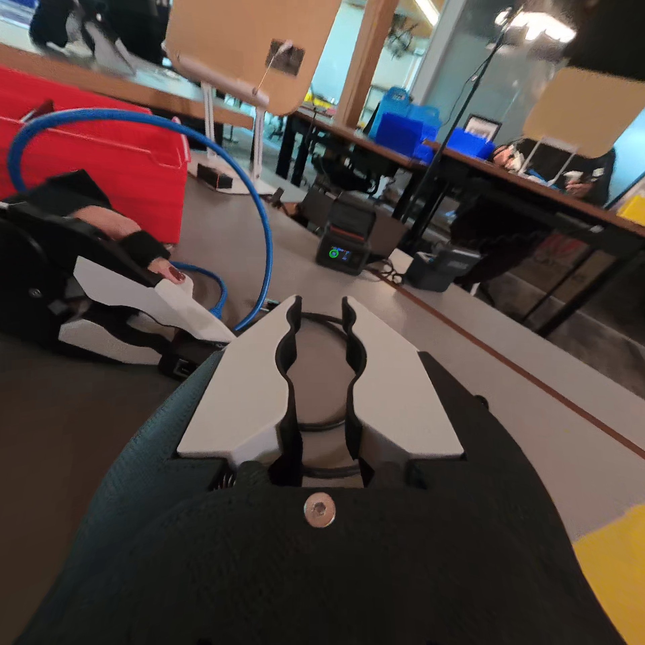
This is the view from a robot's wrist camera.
How far is the spot at pixel (21, 590) away from the spot at pixel (128, 389) in m? Just the number.
0.100
Looking at this photo, what's the depth of the spot at pixel (228, 412) in m? Just the number.
0.073
What distance is the spot at pixel (621, 149) from the camera at in m? Just the number.
2.461
Does the spot at pixel (445, 201) fall at a range of less than 7 m from the camera? True or false?
true
I need to know if the spot at pixel (557, 144) is closer than 2 m to the camera. True or false?
true
